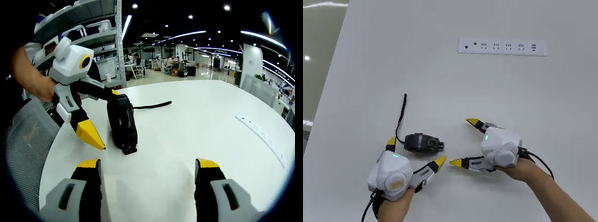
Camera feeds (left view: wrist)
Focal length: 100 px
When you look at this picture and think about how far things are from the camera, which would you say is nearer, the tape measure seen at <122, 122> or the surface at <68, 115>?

The surface at <68, 115> is closer.

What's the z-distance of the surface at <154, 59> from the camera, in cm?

Roughly 551.7 centimeters.

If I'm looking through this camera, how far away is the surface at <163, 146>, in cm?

Its depth is about 17.9 centimeters.

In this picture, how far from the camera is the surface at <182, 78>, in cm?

387.6 centimeters from the camera.

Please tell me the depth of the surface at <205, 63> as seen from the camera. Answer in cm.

494.3 centimeters or so.

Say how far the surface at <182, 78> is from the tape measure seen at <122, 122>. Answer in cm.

429.2 centimeters or so.

